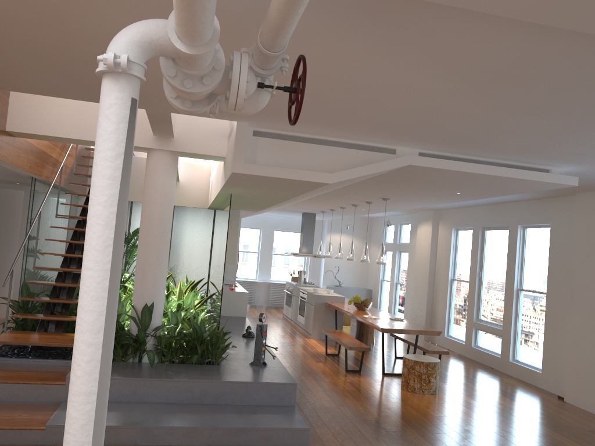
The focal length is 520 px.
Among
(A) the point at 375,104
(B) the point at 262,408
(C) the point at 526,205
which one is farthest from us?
(C) the point at 526,205

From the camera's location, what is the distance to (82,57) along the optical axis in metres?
3.13

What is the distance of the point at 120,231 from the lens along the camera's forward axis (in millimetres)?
1526

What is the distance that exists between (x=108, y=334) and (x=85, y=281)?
19 cm

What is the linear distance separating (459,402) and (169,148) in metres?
4.47

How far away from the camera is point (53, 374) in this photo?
4.75 m

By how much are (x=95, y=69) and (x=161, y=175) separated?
211 centimetres

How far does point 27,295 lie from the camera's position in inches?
238

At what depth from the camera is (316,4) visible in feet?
7.22

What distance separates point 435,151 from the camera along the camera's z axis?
4.93 metres

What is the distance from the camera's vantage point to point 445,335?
32.9 feet

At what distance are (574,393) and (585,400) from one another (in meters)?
0.20

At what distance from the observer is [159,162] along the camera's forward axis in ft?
17.7

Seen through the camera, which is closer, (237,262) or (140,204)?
(140,204)

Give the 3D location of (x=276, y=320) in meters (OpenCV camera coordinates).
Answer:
(-0.47, 2.22, 11.67)

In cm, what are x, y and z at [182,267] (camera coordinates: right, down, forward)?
(-215, 83, 965)

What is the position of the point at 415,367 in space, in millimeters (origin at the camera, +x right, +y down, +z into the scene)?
(1475, 1808, 6426)

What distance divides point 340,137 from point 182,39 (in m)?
3.35

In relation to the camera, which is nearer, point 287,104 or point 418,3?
point 418,3

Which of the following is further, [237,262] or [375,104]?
[237,262]

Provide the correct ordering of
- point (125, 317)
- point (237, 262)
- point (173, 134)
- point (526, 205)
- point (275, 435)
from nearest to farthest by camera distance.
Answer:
point (275, 435), point (173, 134), point (125, 317), point (526, 205), point (237, 262)

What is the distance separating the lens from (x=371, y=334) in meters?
9.67

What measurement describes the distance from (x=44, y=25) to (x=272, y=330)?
325 inches
